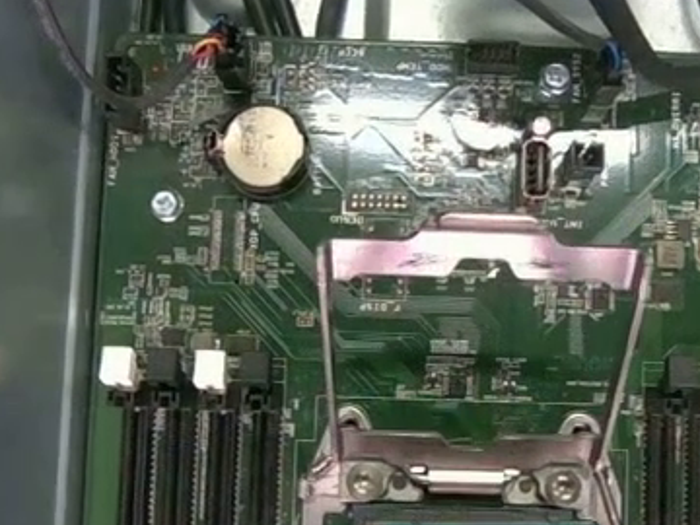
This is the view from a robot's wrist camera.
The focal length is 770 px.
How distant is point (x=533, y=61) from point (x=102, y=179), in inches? About 4.4 in.
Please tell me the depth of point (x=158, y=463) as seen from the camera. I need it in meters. About 0.186 m.
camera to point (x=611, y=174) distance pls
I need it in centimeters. About 18.9 cm.
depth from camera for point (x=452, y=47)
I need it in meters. About 0.198 m.
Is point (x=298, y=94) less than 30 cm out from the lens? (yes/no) Yes.
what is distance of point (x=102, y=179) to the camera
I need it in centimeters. About 20.1 cm.
